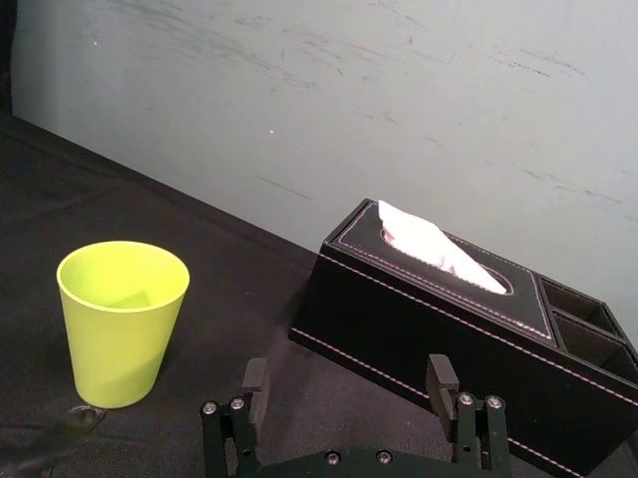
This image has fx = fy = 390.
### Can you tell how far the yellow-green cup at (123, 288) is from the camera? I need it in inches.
approx. 9.5 in

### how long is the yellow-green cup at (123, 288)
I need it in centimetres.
approx. 9.4 cm

